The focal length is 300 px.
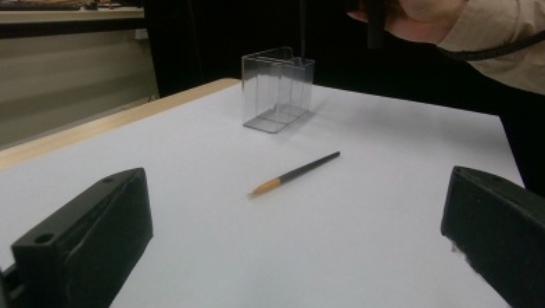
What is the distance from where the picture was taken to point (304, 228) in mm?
261

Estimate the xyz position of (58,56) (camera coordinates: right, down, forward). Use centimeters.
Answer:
(-95.9, -43.9, 132.8)

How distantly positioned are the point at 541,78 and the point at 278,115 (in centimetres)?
34.1

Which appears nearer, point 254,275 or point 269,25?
point 254,275

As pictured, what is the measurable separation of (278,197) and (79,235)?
242 millimetres

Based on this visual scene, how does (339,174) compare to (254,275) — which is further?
(339,174)

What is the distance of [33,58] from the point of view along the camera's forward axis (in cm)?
124.4

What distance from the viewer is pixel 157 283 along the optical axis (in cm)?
20.2

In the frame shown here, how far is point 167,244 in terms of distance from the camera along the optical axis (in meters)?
0.234

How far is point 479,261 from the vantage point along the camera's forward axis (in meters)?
0.078

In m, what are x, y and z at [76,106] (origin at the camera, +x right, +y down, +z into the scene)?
(-0.964, -0.236, 1.458)

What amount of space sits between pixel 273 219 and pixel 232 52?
1233 mm

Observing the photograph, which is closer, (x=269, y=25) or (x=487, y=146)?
(x=487, y=146)

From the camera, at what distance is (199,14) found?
1.405 m

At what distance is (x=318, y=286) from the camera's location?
208 mm

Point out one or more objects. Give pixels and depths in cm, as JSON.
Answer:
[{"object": "table", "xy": [401, 200], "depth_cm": 30.5}]

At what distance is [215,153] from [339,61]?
81.3 cm

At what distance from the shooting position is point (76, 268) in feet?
0.197
